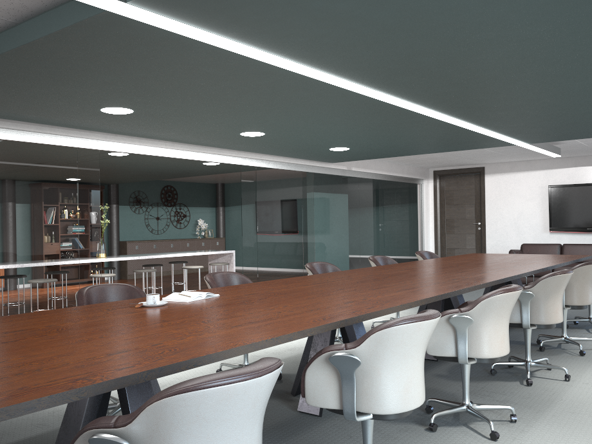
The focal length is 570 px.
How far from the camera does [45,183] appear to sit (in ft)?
17.1

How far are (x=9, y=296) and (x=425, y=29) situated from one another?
4105mm

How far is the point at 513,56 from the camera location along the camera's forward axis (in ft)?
10.6

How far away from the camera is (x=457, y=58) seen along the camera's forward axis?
3250 millimetres

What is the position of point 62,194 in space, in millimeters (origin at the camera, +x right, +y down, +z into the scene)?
(-2174, -255, 5346)

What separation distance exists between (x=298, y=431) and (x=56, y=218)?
3374 millimetres

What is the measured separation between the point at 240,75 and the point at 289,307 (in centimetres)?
159

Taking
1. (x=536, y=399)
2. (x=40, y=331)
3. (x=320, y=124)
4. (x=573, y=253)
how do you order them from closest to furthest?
(x=40, y=331) < (x=536, y=399) < (x=320, y=124) < (x=573, y=253)

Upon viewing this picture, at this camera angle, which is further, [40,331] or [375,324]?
[375,324]

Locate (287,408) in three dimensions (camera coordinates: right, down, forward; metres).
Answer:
(-0.05, 1.12, 3.43)

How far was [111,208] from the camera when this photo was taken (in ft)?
40.2

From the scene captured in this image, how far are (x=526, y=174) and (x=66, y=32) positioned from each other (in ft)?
30.1

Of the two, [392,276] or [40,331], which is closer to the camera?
[40,331]

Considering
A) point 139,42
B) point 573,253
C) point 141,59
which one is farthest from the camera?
point 573,253

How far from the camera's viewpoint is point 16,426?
3198 millimetres

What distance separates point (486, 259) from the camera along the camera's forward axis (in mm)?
5928

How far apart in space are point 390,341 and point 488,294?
1.05 metres

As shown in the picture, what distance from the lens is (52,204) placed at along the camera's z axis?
5.27 meters

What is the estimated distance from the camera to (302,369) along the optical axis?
142 inches

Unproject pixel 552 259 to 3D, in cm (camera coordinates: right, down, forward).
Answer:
(260, 38, 575)

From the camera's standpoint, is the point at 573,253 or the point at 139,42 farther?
the point at 573,253

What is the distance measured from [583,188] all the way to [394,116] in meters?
6.09

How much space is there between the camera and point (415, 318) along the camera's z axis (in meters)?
2.06
